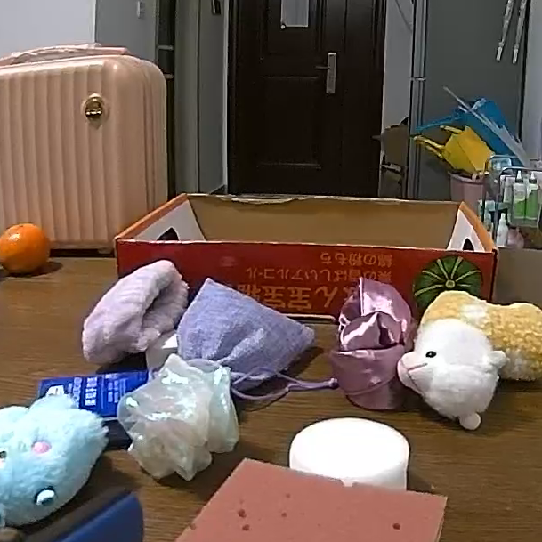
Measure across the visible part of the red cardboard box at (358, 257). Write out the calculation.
Physical span ≈ 32.6 cm
Endpoints: (116, 254), (495, 259)
Span in the image = √((495 − 116)² + (259 − 254)²) = 379 px
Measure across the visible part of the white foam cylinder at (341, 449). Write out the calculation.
Physical span ≈ 6.0 cm
Endpoints: (291, 443), (408, 457)
Span in the image = √((408 − 291)² + (457 − 443)²) = 118 px
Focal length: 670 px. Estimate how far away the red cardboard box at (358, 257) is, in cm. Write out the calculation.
Distance from the camera = focal length × physical span / span in the image = 670 × 32.6 / 379 = 57.6 cm
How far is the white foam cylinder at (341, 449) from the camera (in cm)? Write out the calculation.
Distance from the camera = focal length × physical span / span in the image = 670 × 6.0 / 118 = 34.1 cm
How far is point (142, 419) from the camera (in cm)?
32.1
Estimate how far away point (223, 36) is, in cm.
462.6
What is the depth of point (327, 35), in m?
4.64
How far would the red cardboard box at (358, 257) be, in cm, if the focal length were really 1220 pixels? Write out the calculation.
Distance from the camera = focal length × physical span / span in the image = 1220 × 32.6 / 379 = 104.9 cm
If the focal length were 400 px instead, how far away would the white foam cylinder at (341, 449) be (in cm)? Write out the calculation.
Distance from the camera = focal length × physical span / span in the image = 400 × 6.0 / 118 = 20.3 cm
